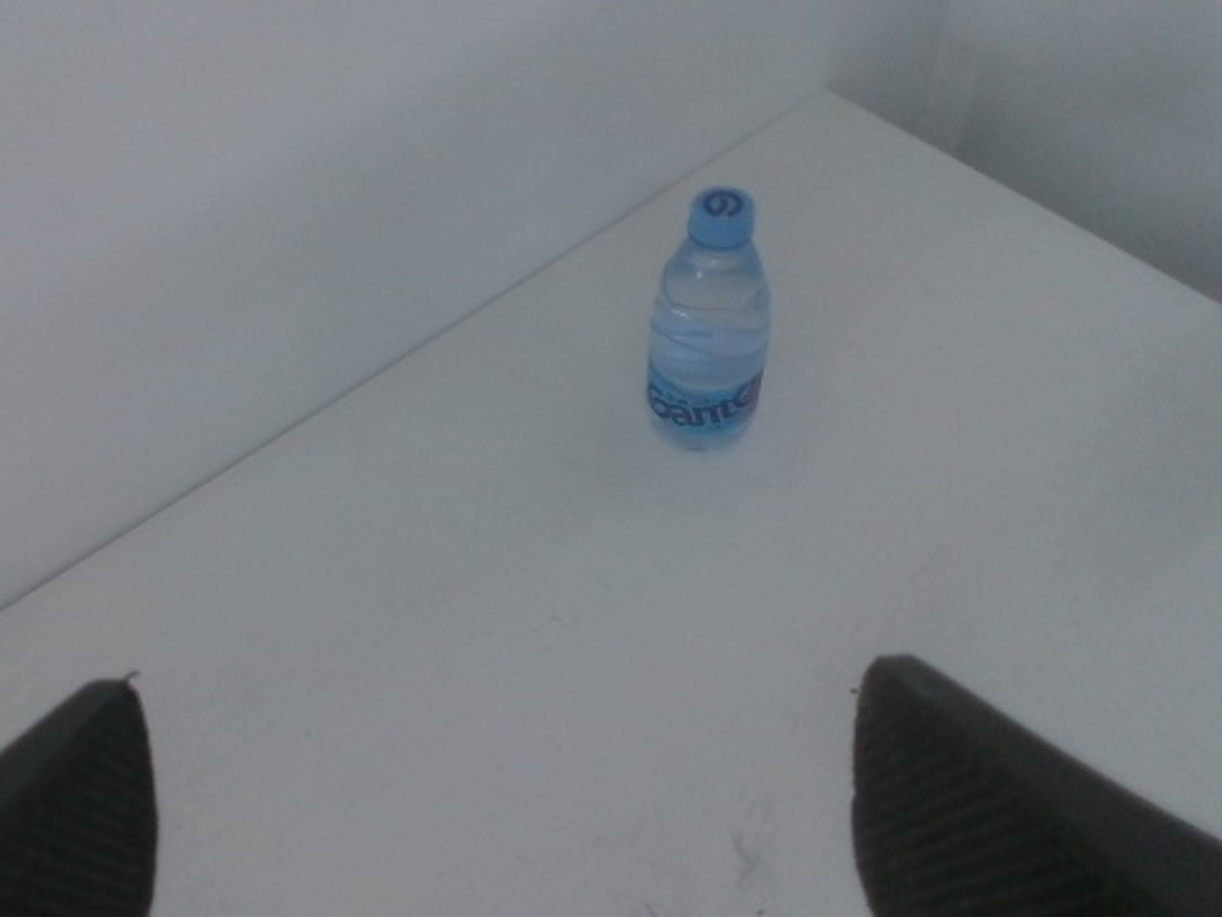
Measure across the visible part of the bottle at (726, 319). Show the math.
True span: about 6.1 cm
Opposite edges: (653, 313), (767, 323)
Span in pixels = sqrt((767 - 653)^2 + (323 - 313)^2) = 114 px
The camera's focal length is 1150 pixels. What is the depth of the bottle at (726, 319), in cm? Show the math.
Distance from the camera = focal length * true span / span in pixels = 1150 * 6.1 / 114 = 61.5 cm
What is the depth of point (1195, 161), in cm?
81.9
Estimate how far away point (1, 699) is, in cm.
63.1
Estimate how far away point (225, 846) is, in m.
0.570
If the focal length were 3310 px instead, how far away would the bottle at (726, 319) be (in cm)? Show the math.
Distance from the camera = focal length * true span / span in pixels = 3310 * 6.1 / 114 = 177.1 cm
